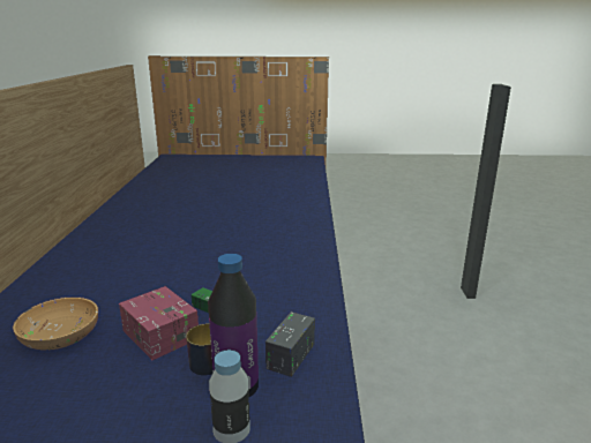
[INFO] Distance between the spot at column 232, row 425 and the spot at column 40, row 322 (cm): 42.5 cm
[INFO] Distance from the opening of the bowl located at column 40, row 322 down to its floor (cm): 3.2 cm
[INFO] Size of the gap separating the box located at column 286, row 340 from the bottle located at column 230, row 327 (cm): 2.1 cm
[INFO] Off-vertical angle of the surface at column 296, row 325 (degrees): 90°
